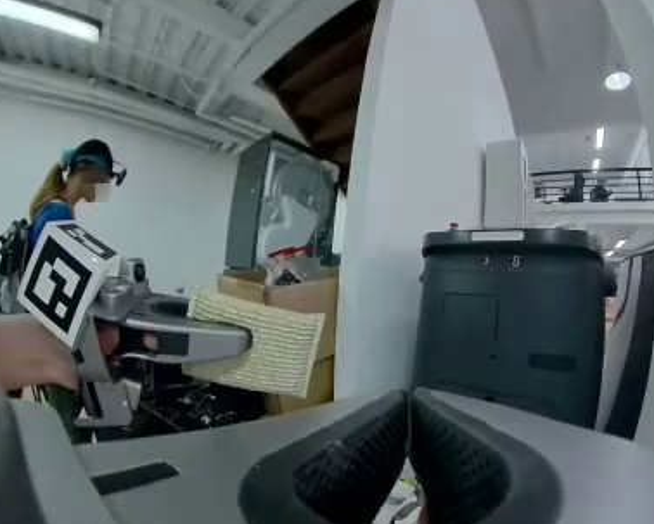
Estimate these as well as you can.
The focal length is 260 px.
[request] Could you check which is nearer to the camera, the spot at (568, 153) or the spot at (428, 319)?
[reply] Between the spot at (568, 153) and the spot at (428, 319), the one closer to the camera is the spot at (428, 319).
[request] Could you check which is nearer to the camera, the spot at (237, 331) or the spot at (409, 178)?
[reply] Between the spot at (237, 331) and the spot at (409, 178), the one closer to the camera is the spot at (237, 331).
[request] Could you check which is nearer to the camera, the spot at (547, 184) or the spot at (492, 76)?
[reply] Between the spot at (547, 184) and the spot at (492, 76), the one closer to the camera is the spot at (492, 76).
